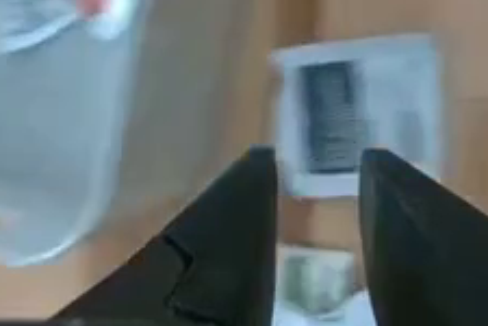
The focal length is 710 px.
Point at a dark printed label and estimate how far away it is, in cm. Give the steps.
Pixel: (332, 107)
Endpoints: (329, 64), (338, 173)
Size in pixels = sqrt((338 - 329)^2 + (173 - 64)^2) = 109 px
True size ≈ 3.6 cm
Depth = focal length * true size / size in pixels = 710 * 3.6 / 109 = 23.4 cm
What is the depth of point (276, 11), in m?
0.247
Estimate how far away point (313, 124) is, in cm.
23.5
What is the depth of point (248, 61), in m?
0.248
